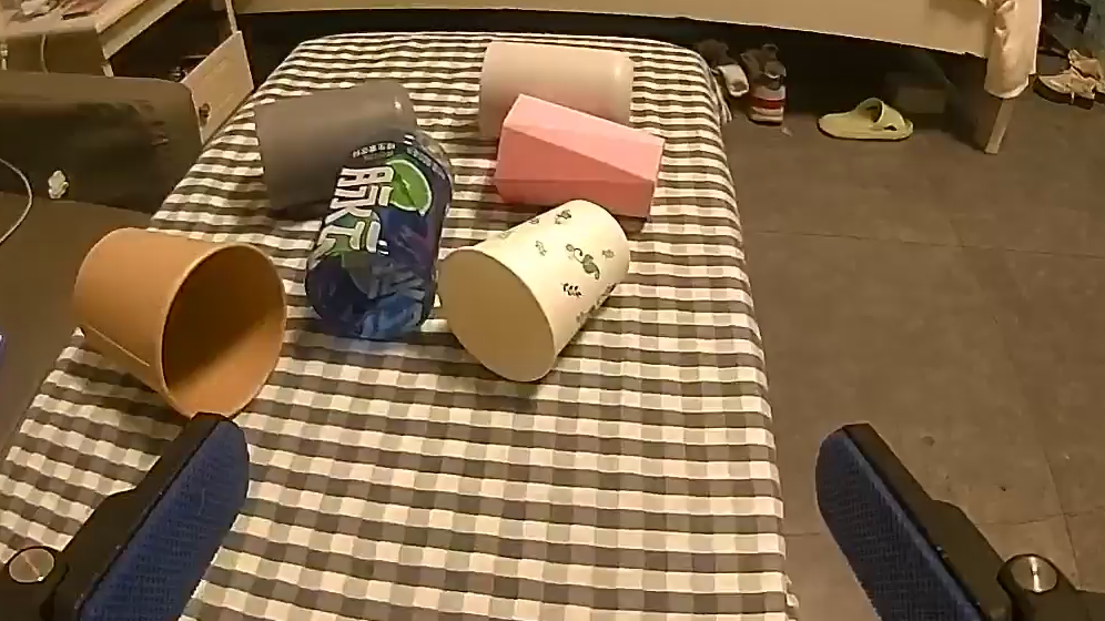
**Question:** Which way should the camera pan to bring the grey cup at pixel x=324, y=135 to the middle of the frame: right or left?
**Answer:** left

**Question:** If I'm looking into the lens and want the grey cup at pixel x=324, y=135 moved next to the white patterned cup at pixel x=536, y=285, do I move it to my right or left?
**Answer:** left

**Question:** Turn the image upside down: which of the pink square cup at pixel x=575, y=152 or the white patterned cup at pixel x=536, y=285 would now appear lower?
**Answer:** the pink square cup

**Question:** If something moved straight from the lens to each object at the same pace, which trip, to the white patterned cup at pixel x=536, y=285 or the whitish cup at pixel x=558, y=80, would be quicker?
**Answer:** the white patterned cup

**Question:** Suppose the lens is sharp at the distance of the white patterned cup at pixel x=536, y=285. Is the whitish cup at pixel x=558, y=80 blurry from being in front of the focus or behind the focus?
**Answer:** behind the focus

